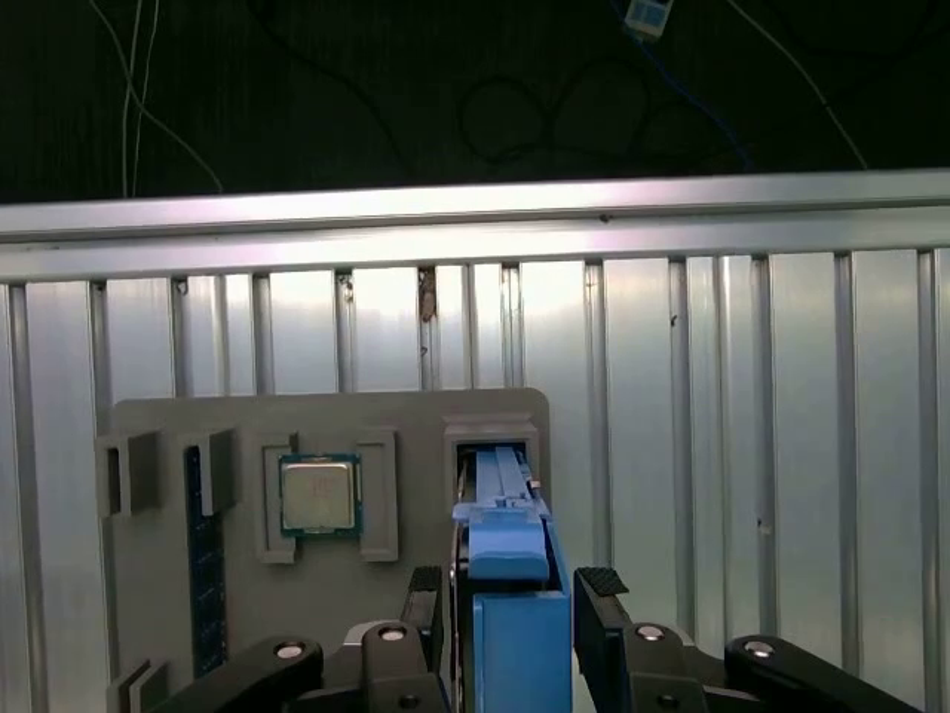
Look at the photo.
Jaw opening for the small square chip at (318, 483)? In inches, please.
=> 1.4 inches
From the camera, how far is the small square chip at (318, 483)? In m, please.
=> 0.261 meters
